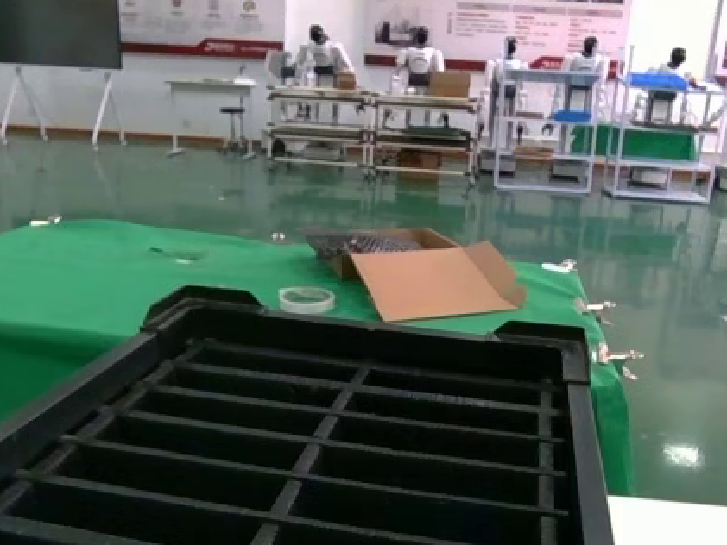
### depth of the spot at pixel (266,388)
about 50 cm

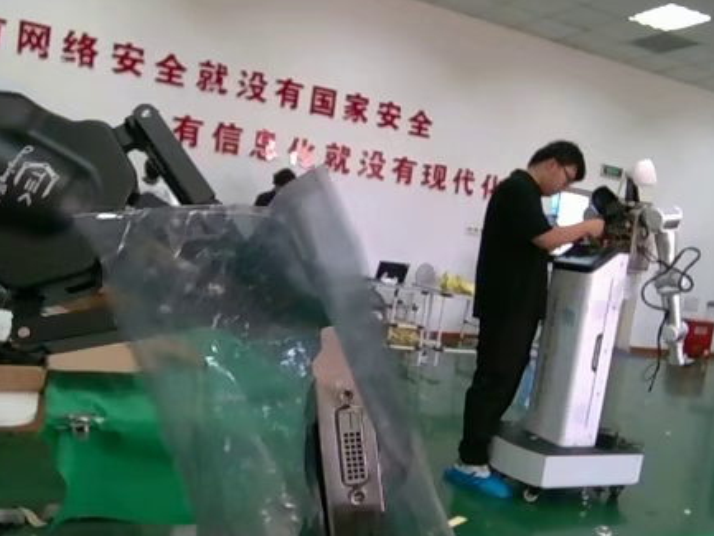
### depth of the spot at pixel (474,150)
about 714 cm

